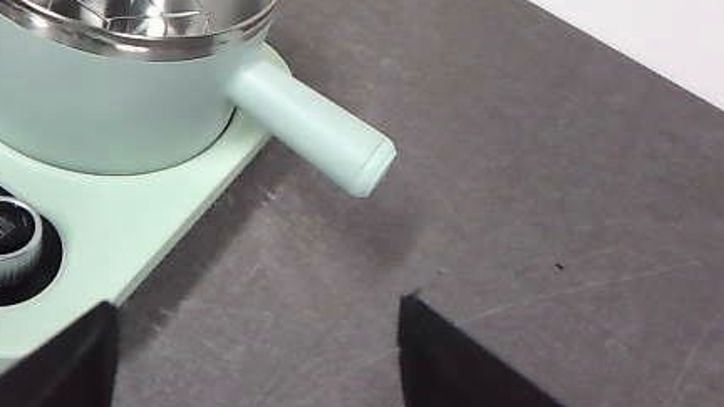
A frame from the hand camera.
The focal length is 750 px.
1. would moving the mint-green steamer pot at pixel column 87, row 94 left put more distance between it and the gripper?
Yes.
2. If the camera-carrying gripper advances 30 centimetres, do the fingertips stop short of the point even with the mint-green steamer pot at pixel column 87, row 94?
No.
